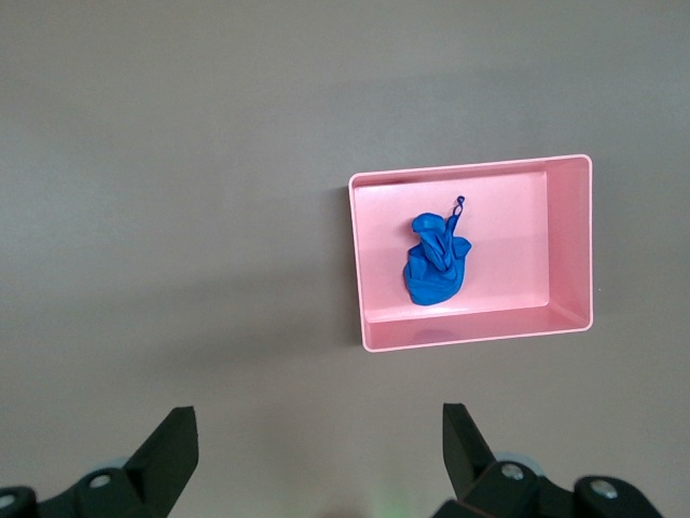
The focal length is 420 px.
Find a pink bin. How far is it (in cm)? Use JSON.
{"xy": [525, 221], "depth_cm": 65.1}
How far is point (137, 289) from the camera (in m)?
0.652
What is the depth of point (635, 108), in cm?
62.8
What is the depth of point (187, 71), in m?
0.605
